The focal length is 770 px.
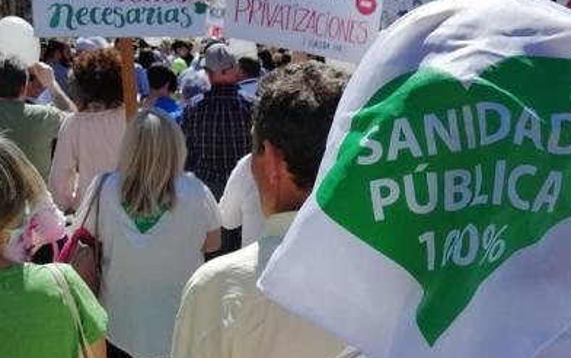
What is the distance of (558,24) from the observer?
734 mm

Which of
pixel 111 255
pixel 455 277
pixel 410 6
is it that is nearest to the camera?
pixel 455 277

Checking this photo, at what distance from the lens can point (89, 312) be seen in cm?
201

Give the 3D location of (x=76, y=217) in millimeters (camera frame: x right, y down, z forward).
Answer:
(-809, 149, 3058)

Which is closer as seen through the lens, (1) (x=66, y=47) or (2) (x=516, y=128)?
(2) (x=516, y=128)

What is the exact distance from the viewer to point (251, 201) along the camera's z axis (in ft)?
9.72

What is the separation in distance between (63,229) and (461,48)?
2.29m

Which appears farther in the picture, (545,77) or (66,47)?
(66,47)

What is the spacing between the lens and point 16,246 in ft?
6.79

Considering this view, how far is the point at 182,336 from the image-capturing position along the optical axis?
5.77 ft

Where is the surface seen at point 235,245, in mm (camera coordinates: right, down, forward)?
(-299, 399, 4689)

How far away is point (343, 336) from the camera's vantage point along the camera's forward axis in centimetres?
74

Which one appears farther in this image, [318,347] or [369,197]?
[318,347]

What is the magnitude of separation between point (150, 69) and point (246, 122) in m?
1.79

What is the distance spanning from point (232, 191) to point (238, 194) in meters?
0.04

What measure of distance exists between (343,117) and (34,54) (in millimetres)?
7109

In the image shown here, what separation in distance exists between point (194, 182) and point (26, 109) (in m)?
1.96

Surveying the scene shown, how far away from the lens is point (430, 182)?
691 mm

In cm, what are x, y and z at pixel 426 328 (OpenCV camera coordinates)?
(12, 13, 67)

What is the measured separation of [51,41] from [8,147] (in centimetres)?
722

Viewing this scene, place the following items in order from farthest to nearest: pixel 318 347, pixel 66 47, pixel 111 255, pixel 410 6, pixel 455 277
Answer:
pixel 66 47
pixel 410 6
pixel 111 255
pixel 318 347
pixel 455 277

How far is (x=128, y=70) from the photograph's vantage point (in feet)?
14.3

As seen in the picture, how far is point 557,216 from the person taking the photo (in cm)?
68
